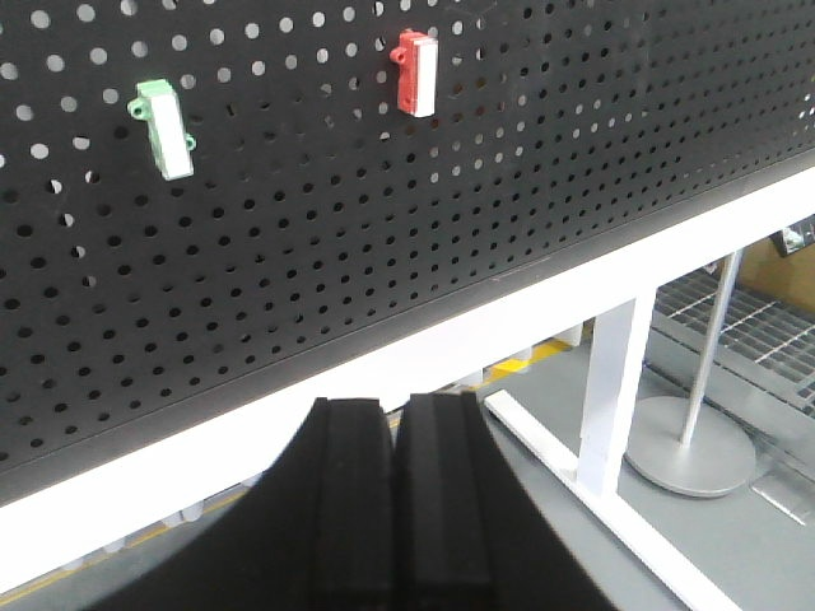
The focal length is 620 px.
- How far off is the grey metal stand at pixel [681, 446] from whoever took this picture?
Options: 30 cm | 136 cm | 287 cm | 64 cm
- 136 cm
